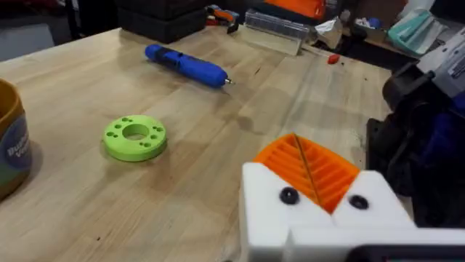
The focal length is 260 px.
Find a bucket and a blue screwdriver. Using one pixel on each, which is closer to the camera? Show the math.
Bucket: pixel (15, 146), depth: about 28.0 cm
Blue screwdriver: pixel (196, 68), depth: about 55.9 cm
Depths: 28.0 < 55.9
Closer: bucket
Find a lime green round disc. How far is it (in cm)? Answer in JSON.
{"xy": [134, 135], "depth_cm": 41.0}
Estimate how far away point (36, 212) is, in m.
0.291
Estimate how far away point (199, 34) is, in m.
0.829
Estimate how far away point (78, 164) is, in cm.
35.1
